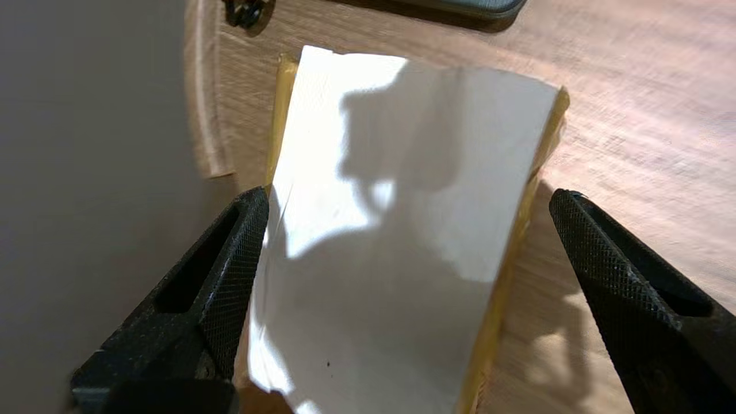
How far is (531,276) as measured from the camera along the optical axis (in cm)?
17.0

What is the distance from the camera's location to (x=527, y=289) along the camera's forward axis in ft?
0.563

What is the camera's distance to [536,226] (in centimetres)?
16.9
